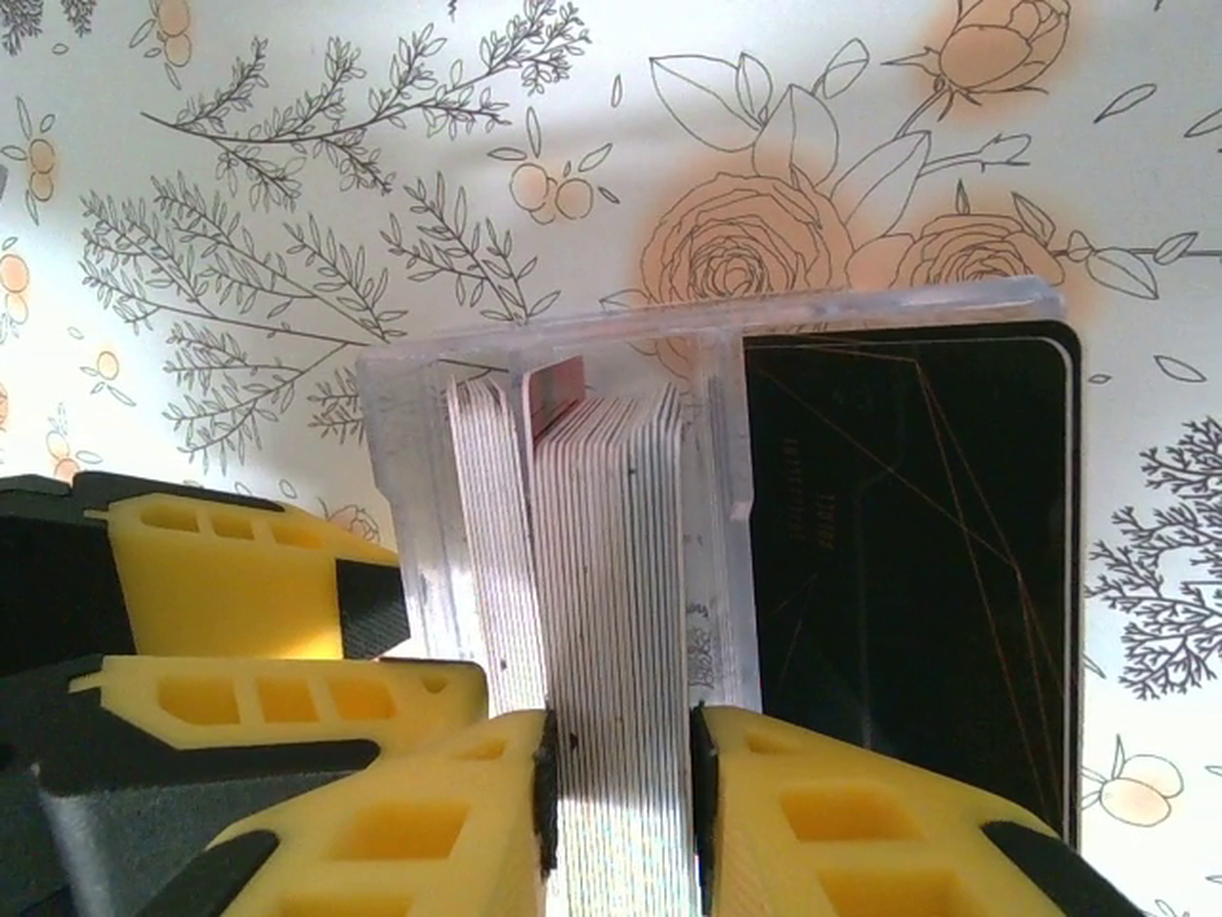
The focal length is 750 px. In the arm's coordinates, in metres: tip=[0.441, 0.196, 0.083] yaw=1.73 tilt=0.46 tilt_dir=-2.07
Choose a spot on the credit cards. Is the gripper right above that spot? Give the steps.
Credit cards: pixel (611, 554)
Where the gripper would land: (626, 742)
Error right in the picture: about 0.000 m
Error up in the picture: about 0.024 m
Picture right, in the arm's axes = (cos(yaw), sin(yaw)) = (cos(1.73), sin(1.73)) = (-0.159, 0.987)
Picture up, in the arm's axes = (-sin(yaw), cos(yaw)) = (-0.987, -0.159)
Move = error right * picture right + error up * picture up = 0.000 * (-0.159, 0.987) + 0.024 * (-0.987, -0.159) = (-0.024, -0.004) m
Goal = tip + move = (0.441, 0.196) + (-0.024, -0.004) = (0.417, 0.192) m
Length of the move = sqrt((-0.024)^2 + (-0.004)^2) = 0.024 m
Lined up (within 0.02 m)? 0.024 >= 0.02, so no
